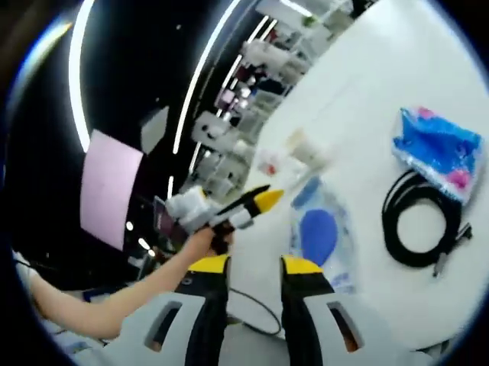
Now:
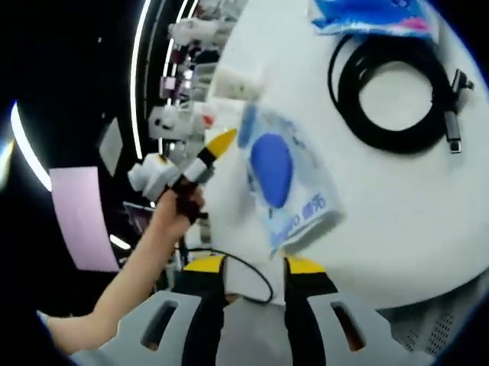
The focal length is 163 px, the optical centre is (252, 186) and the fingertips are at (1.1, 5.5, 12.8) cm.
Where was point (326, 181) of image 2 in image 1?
[355, 266]
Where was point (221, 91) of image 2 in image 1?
[296, 154]
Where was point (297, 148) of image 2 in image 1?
[342, 233]
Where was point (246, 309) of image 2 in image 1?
[253, 337]
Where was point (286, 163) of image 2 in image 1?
[332, 240]
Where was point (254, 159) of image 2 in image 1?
[303, 225]
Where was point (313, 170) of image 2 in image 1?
[349, 254]
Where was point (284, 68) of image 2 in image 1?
[353, 156]
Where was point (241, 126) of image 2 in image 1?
[302, 191]
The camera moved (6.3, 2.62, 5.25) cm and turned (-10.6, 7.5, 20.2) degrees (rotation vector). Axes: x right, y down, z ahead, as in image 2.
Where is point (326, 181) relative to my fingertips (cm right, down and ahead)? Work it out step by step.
In image 1: (355, 266)
Lens distortion: too large to triangulate
Estimated depth: about 13.5 cm
Right of the camera: about 6.6 cm
Down from the camera: about -0.4 cm
Offset = (right, down, depth) - fingertips = (6.6, -0.4, 13.5) - (1.1, 5.5, 12.8) = (5.5, -5.9, 0.7) cm
Between the fingers? no
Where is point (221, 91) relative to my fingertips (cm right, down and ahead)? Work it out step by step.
In image 1: (296, 154)
Lens distortion: too large to triangulate
Estimated depth: about 25.1 cm
Right of the camera: about -5.5 cm
Down from the camera: about -16.9 cm
Offset = (right, down, depth) - fingertips = (-5.5, -16.9, 25.1) - (1.1, 5.5, 12.8) = (-6.6, -22.4, 12.3) cm
Between the fingers? no
